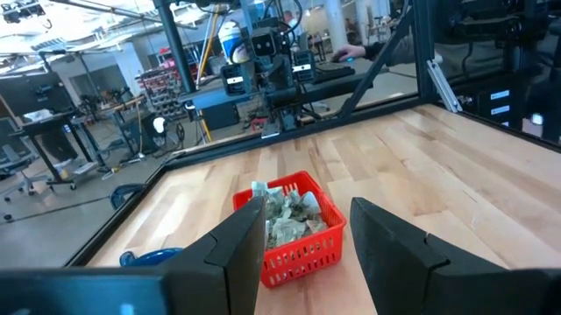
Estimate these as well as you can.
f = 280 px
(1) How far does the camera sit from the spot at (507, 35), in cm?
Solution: 70.9 cm.
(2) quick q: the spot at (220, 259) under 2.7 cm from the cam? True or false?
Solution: False
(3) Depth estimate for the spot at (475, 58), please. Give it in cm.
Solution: Around 76.6 cm.
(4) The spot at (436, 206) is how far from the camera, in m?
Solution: 0.403 m from the camera.
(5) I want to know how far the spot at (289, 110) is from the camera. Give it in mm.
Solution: The camera is 807 mm from the spot at (289, 110).
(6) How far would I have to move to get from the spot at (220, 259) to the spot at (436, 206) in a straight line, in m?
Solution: That's roughly 0.415 m.
